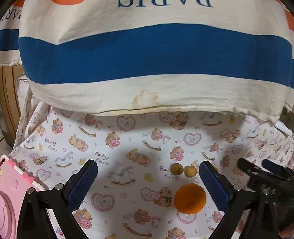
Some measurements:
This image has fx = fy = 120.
<question>How far is the point at 221,217 from the orange at 190,198? (Unit: mm)</question>
<answer>93 millimeters</answer>
<question>How far into the scene is the bear-print cloth at 128,148, counting from the camera? (Unit: mm)</question>
<answer>229 millimeters</answer>
<question>the orange at 190,198 vs the point at 92,123, which is further away</question>
<answer>The point at 92,123</answer>
<question>what depth is the point at 117,210 at
(Unit: mm)</question>
<answer>131 millimeters</answer>
<question>which is deeper the point at 143,105 or the point at 219,134</question>
<answer>The point at 219,134</answer>
<question>What's the distance from my viewpoint to the point at 221,217? (Unit: mm)</question>
<answer>126 millimeters</answer>
<question>Is it the point at 199,162 or the point at 147,177 that's farther from the camera?</question>
<answer>The point at 199,162</answer>
